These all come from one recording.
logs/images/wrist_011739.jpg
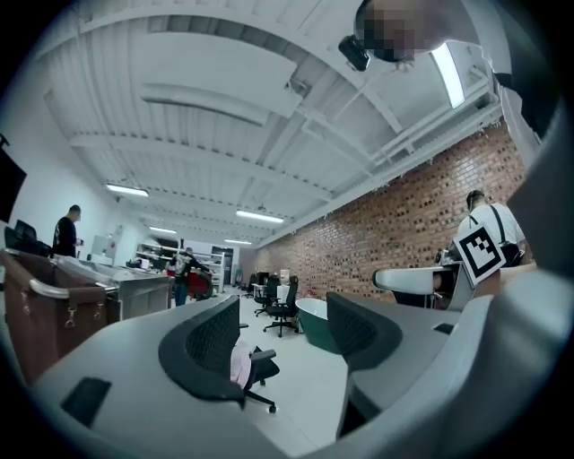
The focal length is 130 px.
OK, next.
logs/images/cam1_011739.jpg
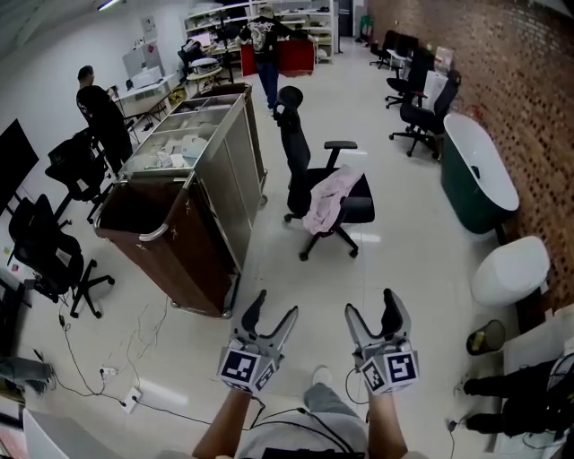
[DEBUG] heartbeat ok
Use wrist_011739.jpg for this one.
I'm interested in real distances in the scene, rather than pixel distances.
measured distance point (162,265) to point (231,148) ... 18 feet
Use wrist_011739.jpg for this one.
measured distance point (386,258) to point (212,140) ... 10 feet
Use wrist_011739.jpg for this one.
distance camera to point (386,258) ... 6 feet
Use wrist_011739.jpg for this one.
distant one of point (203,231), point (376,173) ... point (203,231)
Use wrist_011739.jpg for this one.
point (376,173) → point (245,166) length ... 7 feet
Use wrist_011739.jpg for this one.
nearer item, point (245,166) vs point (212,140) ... point (212,140)
